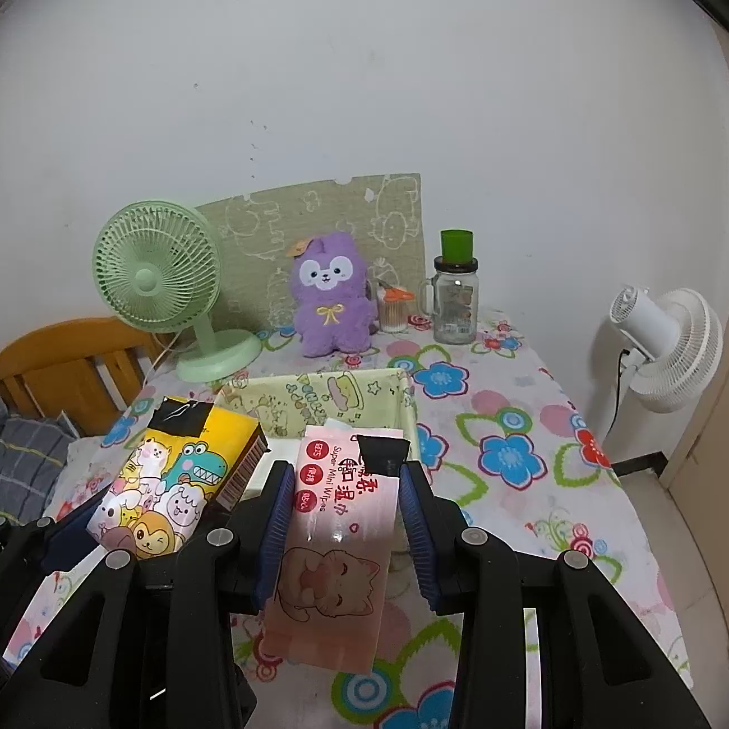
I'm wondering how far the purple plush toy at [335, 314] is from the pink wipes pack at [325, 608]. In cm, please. 50.2 centimetres
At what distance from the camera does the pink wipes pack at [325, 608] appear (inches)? 3.7 inches
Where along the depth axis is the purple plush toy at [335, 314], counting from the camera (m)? 0.560 metres
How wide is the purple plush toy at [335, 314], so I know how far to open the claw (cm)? 12.3 centimetres
